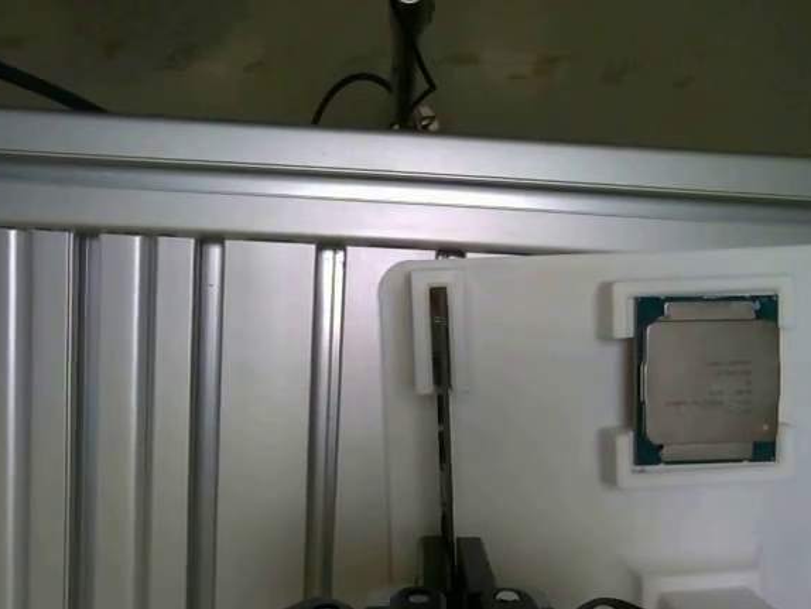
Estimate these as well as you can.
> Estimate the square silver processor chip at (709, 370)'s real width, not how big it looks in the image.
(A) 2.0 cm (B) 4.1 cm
B
